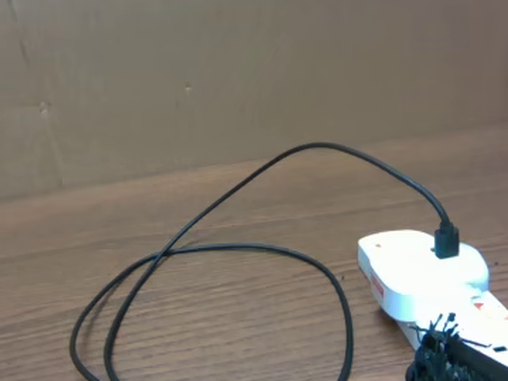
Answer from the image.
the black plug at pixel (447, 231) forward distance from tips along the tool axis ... 191 mm.
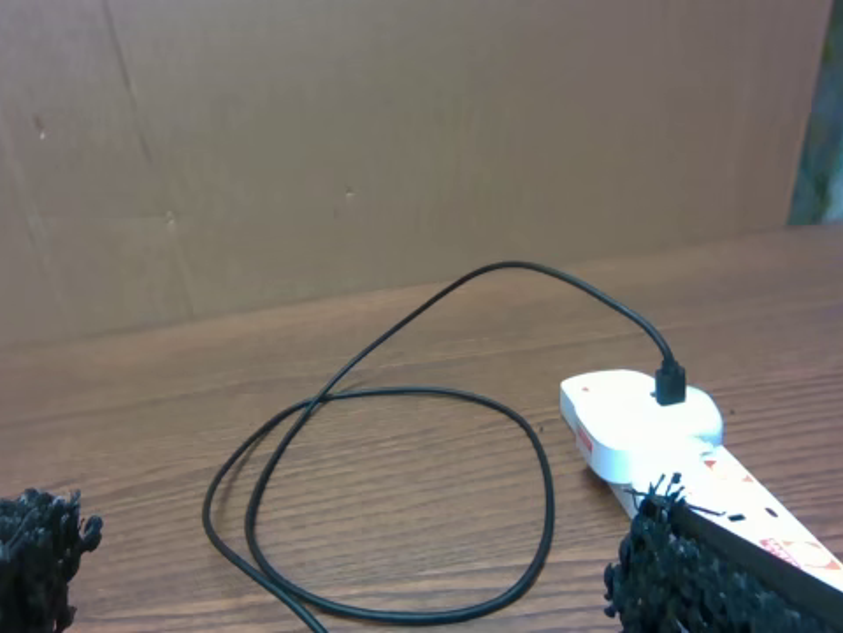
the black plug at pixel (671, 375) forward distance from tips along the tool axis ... 189 mm.
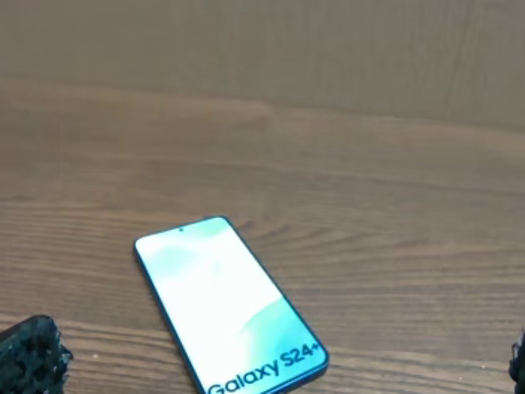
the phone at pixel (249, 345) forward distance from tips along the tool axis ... 140 mm.
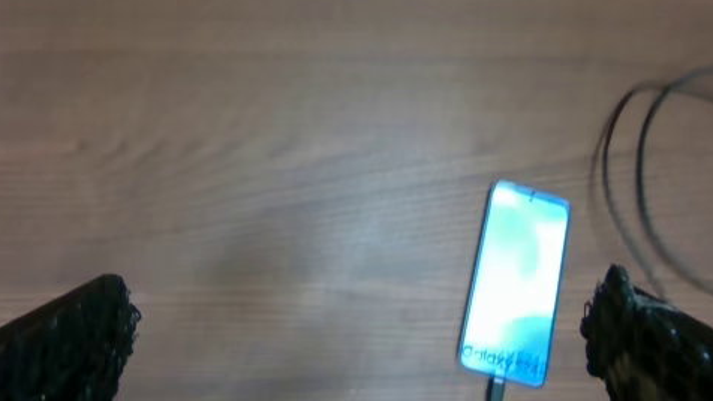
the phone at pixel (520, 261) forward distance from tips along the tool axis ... 262 mm.
